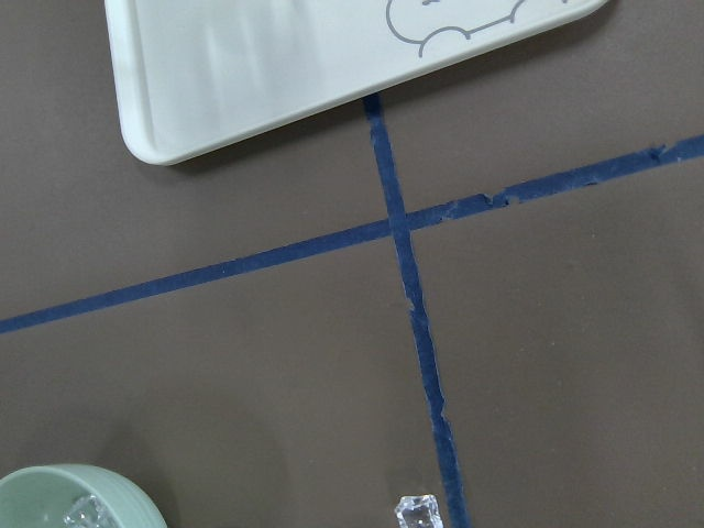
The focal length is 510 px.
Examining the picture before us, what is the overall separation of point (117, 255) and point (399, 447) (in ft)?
0.736

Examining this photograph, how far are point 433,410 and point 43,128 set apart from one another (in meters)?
0.344

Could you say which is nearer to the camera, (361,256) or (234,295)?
(361,256)

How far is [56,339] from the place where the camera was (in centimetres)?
35.7

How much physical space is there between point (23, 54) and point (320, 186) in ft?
0.916

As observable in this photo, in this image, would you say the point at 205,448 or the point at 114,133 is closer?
the point at 205,448

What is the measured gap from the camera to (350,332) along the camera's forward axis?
0.941 feet

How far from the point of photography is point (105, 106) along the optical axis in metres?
0.360

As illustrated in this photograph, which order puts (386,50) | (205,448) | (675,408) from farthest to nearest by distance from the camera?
(205,448) → (386,50) → (675,408)

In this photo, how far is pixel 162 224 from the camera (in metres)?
0.335

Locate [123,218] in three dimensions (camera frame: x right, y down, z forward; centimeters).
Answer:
(-15.6, -3.0, 34.6)

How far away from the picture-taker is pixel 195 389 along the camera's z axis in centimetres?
31.7

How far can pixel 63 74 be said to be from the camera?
376mm

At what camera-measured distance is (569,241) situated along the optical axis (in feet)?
0.832

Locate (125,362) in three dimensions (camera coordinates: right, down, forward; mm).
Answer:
(-150, 66, 336)

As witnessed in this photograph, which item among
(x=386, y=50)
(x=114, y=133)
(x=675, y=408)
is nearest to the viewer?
(x=675, y=408)

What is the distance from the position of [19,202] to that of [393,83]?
0.294 m

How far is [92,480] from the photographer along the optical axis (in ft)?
0.909

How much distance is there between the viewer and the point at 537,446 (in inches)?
9.87

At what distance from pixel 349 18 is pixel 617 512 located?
297 mm

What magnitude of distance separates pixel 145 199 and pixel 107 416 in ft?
0.480

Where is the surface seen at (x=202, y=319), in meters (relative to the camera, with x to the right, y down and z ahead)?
(-0.094, 0.036, 0.319)

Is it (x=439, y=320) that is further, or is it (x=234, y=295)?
(x=234, y=295)
